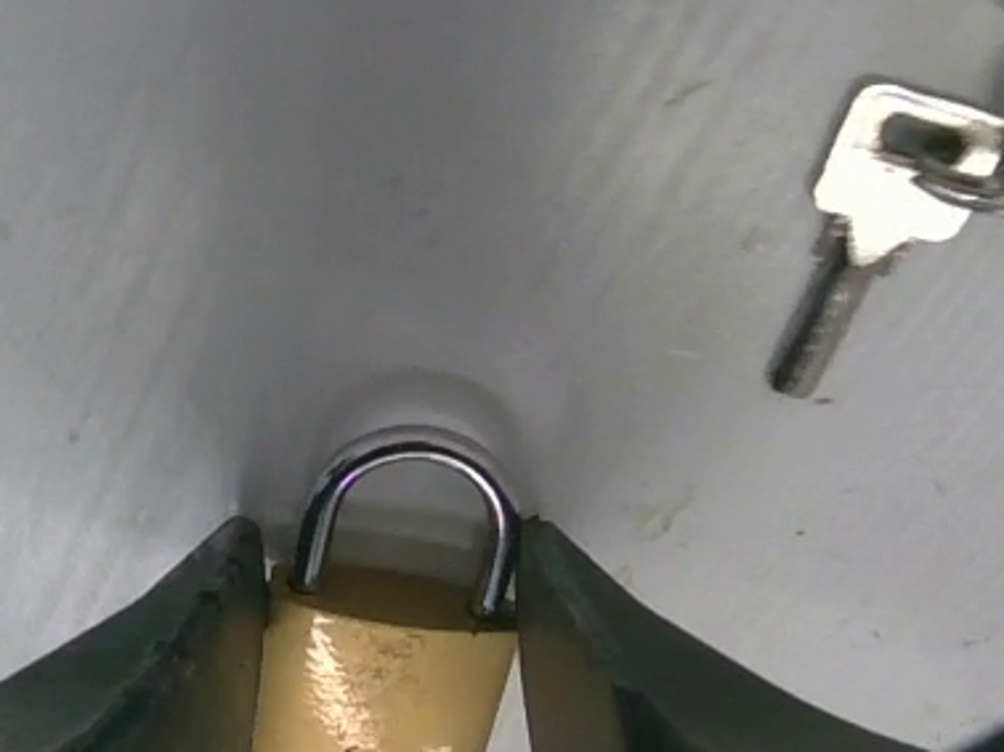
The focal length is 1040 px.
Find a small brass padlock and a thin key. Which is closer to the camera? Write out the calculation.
Small brass padlock: pixel (383, 665), depth: about 14.6 cm
Thin key: pixel (896, 128), depth: about 12.2 cm
Depths: 12.2 < 14.6
Closer: thin key
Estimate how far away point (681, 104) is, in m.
0.122
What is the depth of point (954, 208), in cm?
12.7
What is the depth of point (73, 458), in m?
0.146
